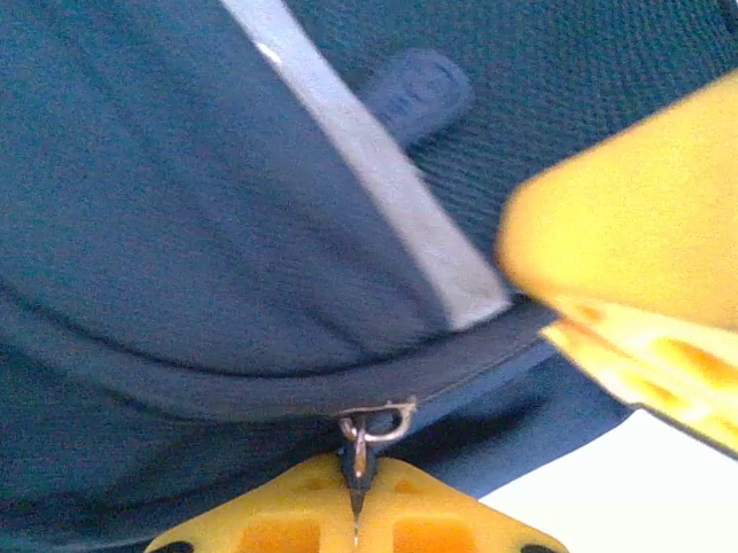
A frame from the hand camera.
Query: Quick check: how far is the surface at [529, 508] from the surface at [569, 247], in centimeters? Write numbers in words.
Result: seventeen centimetres
Query: From the camera, how far is the surface at [209, 352], in centimeters? Write numbers in words.
Result: eight centimetres
Query: Estimate how far from the lens the surface at [529, 508] is. In centimeters, please. Write numbers in words.
Result: twenty centimetres
Query: In three-dimensional space, how far apart are the surface at [150, 480] and the surface at [493, 275], in centimeters? Write numbers in words.
Result: seven centimetres
Query: What's the distance to the surface at [150, 480] from the camera position, in centimeters? Write numbers in words.
Result: nine centimetres
Query: Check whether the distance from the camera to the surface at [569, 247] is below 20 centimetres. Yes or no?
Result: yes
Query: The surface at [347, 305] is how far from the camera, in centimeters? Write numbers in words.
Result: eight centimetres
